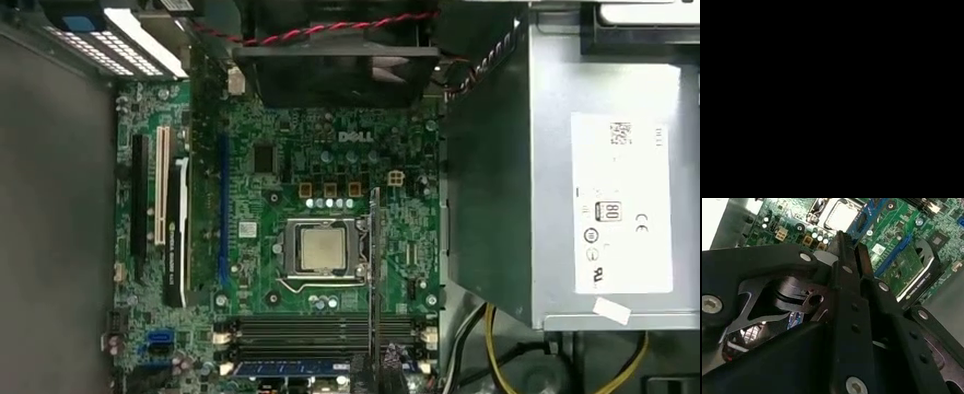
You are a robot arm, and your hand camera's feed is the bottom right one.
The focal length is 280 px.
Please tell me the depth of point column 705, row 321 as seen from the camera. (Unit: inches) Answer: Around 2.7 inches.
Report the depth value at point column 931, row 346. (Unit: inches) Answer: Around 4.4 inches.
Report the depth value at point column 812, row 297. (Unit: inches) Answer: Around 4.7 inches.
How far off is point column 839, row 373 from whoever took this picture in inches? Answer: Around 2.7 inches.
